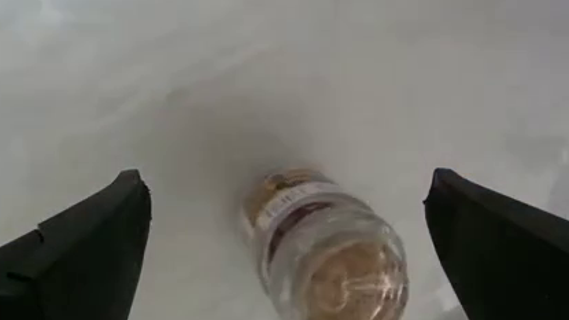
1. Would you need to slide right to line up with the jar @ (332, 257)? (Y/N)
Y
